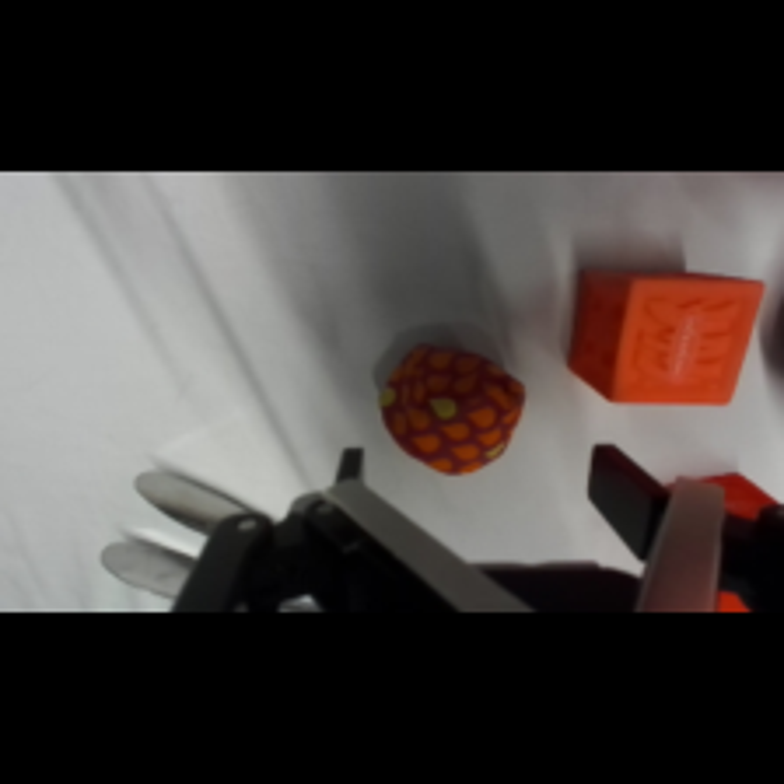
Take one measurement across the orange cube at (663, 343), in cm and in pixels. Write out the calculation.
Real size ~ 5.8 cm
Edges: (660, 402), (668, 273)
Size in pixels = sqrt((668 - 660)**2 + (402 - 273)**2) = 129 px
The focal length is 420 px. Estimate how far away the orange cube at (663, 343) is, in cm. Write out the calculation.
Depth = focal length * real size / size in pixels = 420 * 5.8 / 129 = 18.9 cm
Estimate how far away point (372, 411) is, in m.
0.248
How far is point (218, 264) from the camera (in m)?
0.221
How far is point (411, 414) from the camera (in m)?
0.204
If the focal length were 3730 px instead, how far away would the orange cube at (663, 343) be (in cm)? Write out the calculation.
Depth = focal length * real size / size in pixels = 3730 * 5.8 / 129 = 167.7 cm
